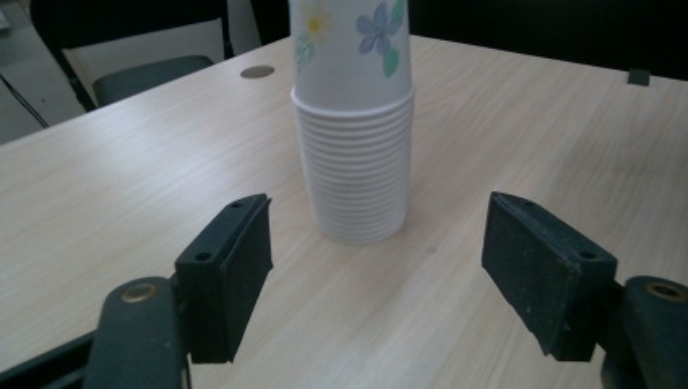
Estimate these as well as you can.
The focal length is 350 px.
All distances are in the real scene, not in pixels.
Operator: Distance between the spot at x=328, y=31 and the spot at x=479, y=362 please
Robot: 0.182 m
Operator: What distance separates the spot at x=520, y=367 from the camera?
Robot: It's roughly 0.180 m from the lens.
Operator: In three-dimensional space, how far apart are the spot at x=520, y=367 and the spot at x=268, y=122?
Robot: roughly 0.325 m
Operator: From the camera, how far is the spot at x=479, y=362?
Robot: I'd say 0.183 m.
